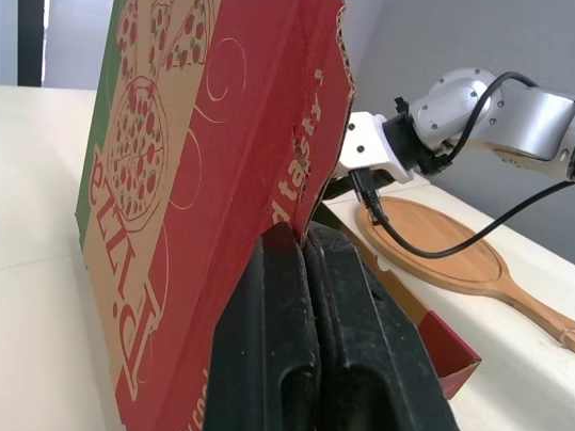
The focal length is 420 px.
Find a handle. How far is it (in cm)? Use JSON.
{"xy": [564, 329], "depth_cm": 42.6}
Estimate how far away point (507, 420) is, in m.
0.311
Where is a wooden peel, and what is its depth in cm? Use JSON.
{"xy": [477, 270], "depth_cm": 49.7}
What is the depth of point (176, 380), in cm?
14.8
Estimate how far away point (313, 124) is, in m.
0.102
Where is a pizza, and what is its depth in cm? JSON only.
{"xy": [138, 144], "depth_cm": 20.0}
